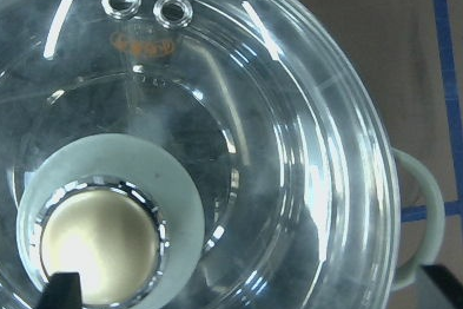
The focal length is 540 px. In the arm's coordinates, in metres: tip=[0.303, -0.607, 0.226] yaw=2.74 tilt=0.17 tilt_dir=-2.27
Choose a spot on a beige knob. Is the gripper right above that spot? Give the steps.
Beige knob: at (99, 244)
Where the gripper would land: (206, 185)
Offset right in the picture ≈ -0.045 m
Offset up in the picture ≈ 0.008 m (as if seen from straight overhead; perspective puts the point's pixel below the landing spot)
Picture right, in the arm's axes = (cos(yaw), sin(yaw)) = (cos(2.74), sin(2.74)) = (-0.920, 0.391)
Picture up, in the arm's axes = (-sin(yaw), cos(yaw)) = (-0.391, -0.920)
Move = offset right * picture right + offset up * picture up = -0.045 * (-0.920, 0.391) + 0.008 * (-0.391, -0.920) = (0.038, -0.025) m
Goal = tip + move = (0.303, -0.607) + (0.038, -0.025) = (0.341, -0.632) m
Length of the move = sqrt(0.038^2 + (-0.025)^2) = 0.045 m
Lined up (within 0.02 m)? 0.045 >= 0.02, so no
